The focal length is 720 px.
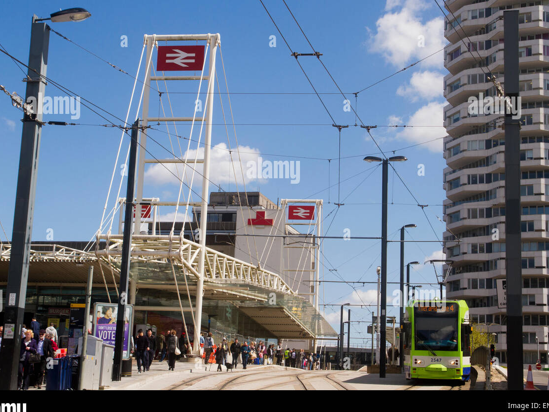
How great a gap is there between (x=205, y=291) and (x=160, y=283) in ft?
11.6

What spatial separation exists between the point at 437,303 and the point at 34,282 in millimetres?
36272

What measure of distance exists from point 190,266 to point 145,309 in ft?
34.5

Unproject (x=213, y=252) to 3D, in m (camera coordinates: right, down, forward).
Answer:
(-3.46, 2.61, 40.42)

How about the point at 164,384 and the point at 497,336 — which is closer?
the point at 164,384

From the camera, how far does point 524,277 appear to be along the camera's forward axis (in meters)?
78.6

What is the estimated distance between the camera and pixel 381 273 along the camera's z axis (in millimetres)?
32473

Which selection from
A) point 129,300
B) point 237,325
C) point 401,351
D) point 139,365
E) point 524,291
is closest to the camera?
point 139,365

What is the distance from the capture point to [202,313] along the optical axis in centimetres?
5236

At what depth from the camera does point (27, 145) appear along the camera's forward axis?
16951 millimetres

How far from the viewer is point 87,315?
1865 centimetres

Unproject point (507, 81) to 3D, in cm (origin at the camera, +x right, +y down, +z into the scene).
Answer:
(570, -305, 1751)

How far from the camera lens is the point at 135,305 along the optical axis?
160 ft

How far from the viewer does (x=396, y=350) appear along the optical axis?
4772 cm

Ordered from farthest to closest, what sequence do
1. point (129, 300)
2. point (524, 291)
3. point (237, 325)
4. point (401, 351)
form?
point (524, 291)
point (237, 325)
point (129, 300)
point (401, 351)

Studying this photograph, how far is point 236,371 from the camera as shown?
31.9 metres

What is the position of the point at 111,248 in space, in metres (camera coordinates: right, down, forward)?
(-8.35, 2.19, 36.62)

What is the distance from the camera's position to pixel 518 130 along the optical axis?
17.0 m

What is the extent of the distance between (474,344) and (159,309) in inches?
766

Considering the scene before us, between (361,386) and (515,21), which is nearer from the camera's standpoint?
(515,21)

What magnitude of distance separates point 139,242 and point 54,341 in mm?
16096

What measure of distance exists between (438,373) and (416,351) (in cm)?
110
